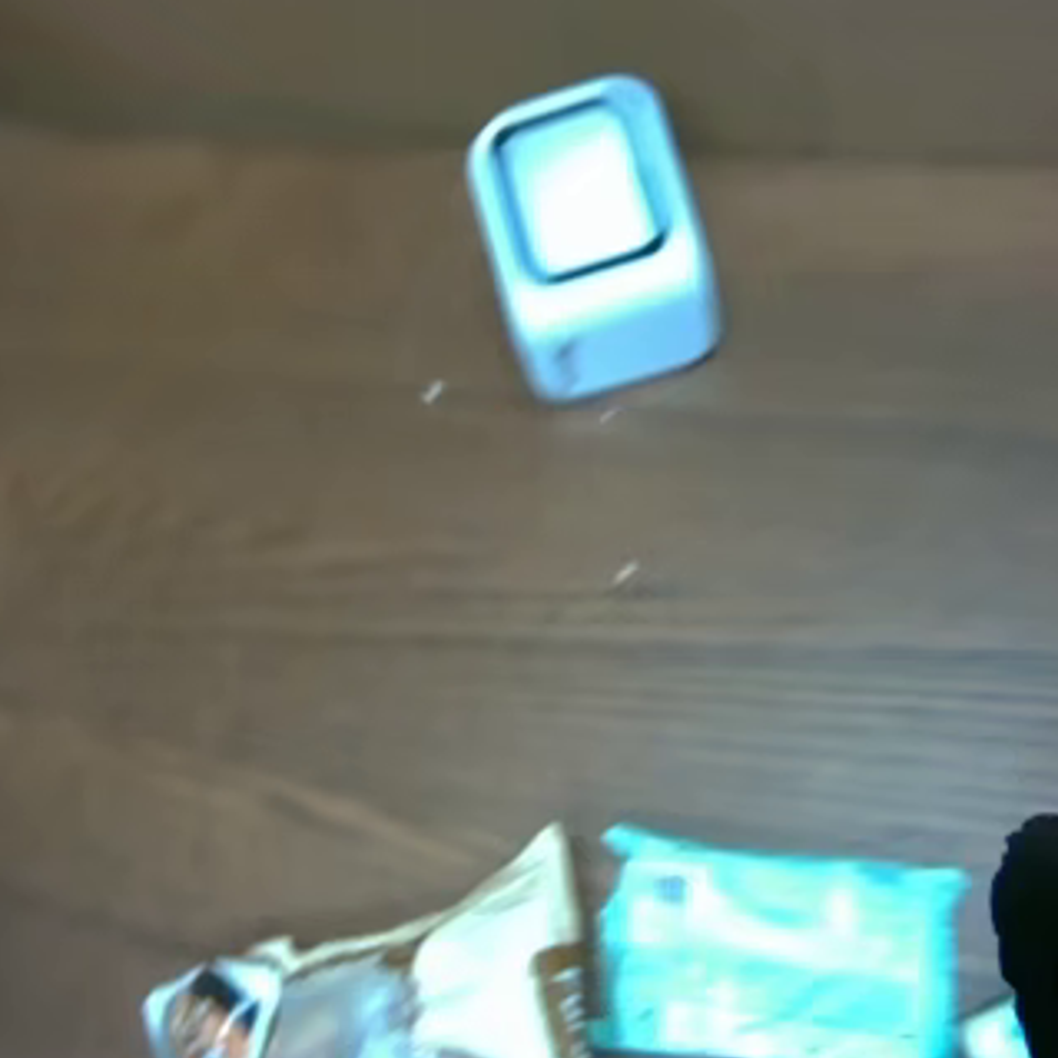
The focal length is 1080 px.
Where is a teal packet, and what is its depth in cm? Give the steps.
Position in the image: (771, 953)
Opposite edges: (600, 935), (950, 975)
Apparent size = √((950 − 600)² + (975 − 935)²) = 352 px
Real size ≈ 12.2 cm
Depth = focal length × real size ÷ apparent size = 1080 × 12.2 ÷ 352 = 37.4 cm
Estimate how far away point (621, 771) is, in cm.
44.9
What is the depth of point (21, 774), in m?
0.52
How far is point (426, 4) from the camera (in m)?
0.56
